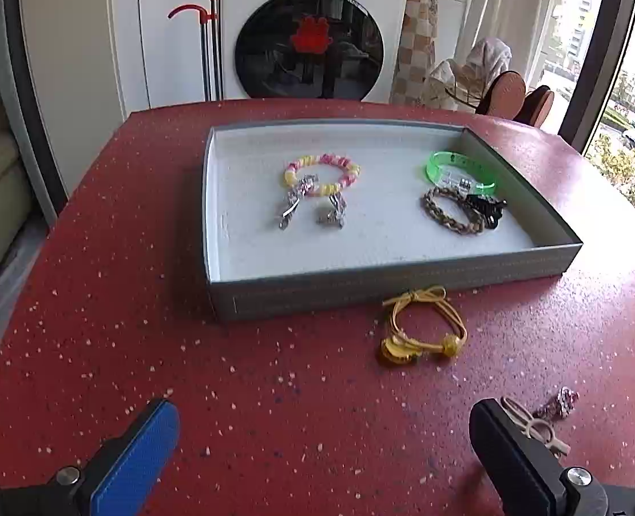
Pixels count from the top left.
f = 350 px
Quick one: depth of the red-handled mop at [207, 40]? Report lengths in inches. Maybe 31.1 inches.
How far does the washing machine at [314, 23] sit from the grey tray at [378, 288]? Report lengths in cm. I'd say 108.9 centimeters.
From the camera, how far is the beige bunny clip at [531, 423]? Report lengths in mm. Its depth is about 158 millimeters.
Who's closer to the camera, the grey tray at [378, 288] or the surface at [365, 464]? The surface at [365, 464] is the nearer one.
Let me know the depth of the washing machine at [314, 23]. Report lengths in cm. The camera is 96.3 centimeters from the washing machine at [314, 23].
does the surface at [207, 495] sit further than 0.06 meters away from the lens yes
